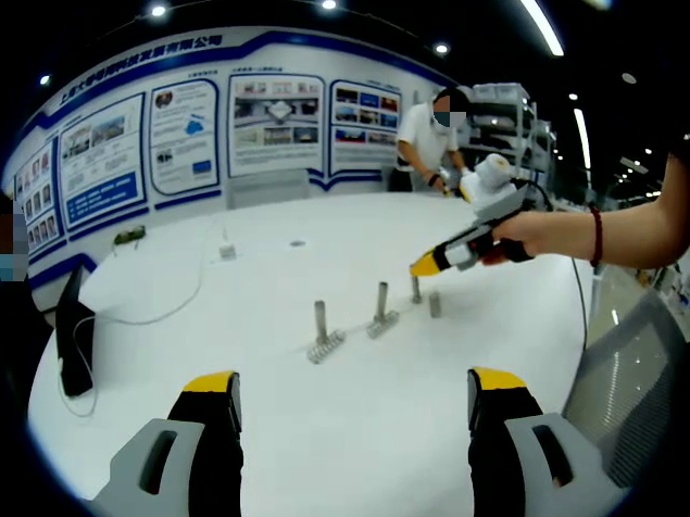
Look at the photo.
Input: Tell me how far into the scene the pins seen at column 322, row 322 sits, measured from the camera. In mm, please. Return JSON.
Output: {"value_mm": 250}
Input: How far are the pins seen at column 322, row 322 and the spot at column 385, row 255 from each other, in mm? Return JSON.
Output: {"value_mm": 286}
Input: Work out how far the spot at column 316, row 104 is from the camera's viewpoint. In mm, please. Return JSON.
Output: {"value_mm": 1938}
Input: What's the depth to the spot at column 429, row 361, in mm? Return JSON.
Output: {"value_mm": 235}
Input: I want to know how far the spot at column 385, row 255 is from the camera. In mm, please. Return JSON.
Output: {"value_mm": 501}
